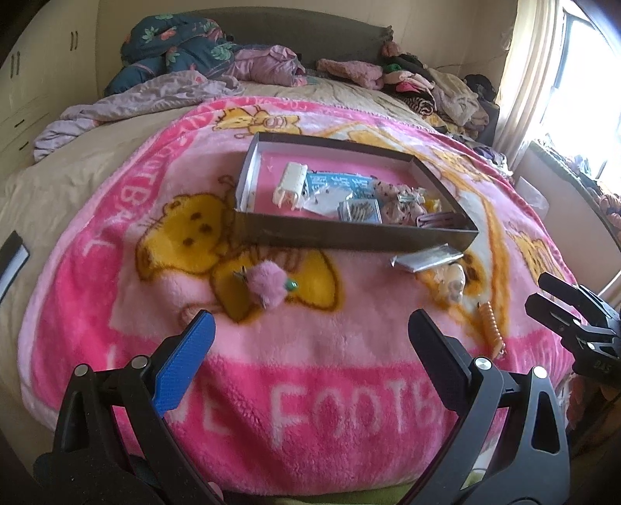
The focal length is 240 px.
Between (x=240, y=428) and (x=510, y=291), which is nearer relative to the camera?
(x=240, y=428)

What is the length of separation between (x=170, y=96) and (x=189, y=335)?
0.867m

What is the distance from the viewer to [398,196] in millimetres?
296

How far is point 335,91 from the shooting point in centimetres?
106.8

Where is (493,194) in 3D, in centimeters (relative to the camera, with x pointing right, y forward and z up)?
(49.1, 48.8, 14.4)

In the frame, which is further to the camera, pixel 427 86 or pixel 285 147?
pixel 427 86

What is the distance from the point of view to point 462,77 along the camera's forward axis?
5.061 feet

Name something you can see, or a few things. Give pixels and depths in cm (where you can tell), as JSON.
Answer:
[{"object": "curtained window", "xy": [536, 78]}, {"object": "shallow grey box", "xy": [349, 236], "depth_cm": 23.8}, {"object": "pink cartoon blanket", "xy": [311, 408], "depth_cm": 14.8}, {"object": "silver packet", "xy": [427, 259], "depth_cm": 22.6}, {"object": "peach spiral clip", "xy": [492, 328], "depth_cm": 20.4}]

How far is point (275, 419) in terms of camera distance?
13.7 centimetres

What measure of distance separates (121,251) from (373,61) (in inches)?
86.33

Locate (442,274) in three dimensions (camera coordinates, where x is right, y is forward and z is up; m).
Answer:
(0.148, 0.237, -0.029)

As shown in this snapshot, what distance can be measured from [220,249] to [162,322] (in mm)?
90

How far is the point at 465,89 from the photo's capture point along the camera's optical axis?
1314mm

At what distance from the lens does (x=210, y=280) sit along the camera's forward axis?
19.7 centimetres

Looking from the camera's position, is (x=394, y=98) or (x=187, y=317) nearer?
(x=187, y=317)

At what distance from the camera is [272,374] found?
0.160m

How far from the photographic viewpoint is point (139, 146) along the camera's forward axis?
39.3 cm

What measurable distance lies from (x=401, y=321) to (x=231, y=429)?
0.574ft
